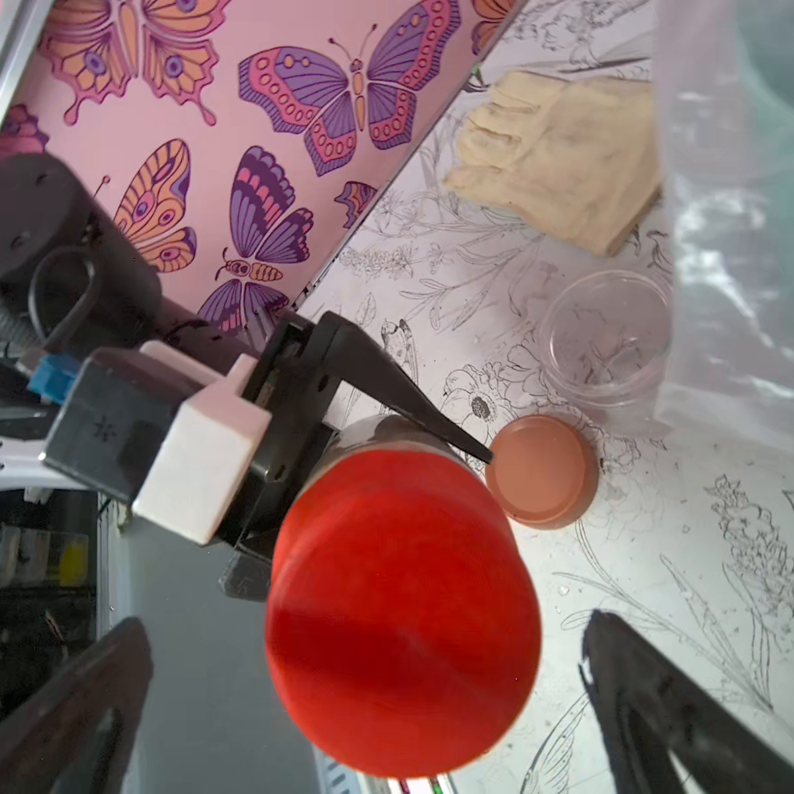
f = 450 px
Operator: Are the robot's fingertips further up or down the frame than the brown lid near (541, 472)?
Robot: down
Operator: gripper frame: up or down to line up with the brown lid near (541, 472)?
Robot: down
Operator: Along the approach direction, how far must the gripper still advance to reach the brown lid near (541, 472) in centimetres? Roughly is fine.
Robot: 22 cm
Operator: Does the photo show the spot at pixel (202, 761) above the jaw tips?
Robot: no
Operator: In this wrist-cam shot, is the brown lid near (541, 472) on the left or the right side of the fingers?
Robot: right
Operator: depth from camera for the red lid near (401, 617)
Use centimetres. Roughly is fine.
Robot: 9 cm
